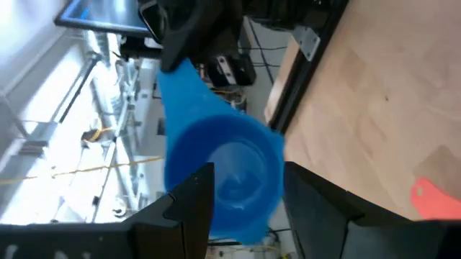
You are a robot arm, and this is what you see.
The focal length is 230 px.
Operator: The light blue measuring cup at (x=215, y=135) within 1.1 in of the fingers' ends?
Robot: no
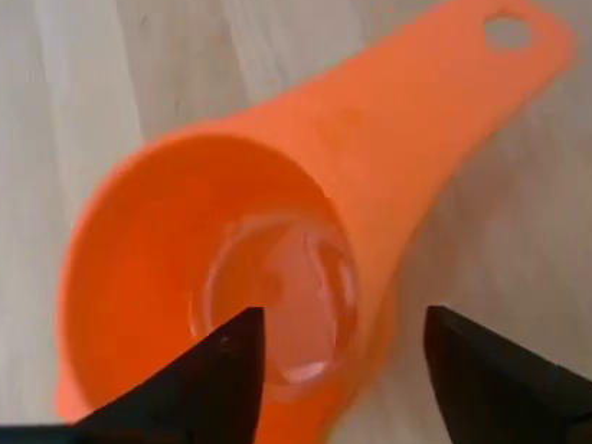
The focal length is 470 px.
Operator: The orange cup at (x=261, y=212) within 1.2 in of the fingers' ends?
Robot: no
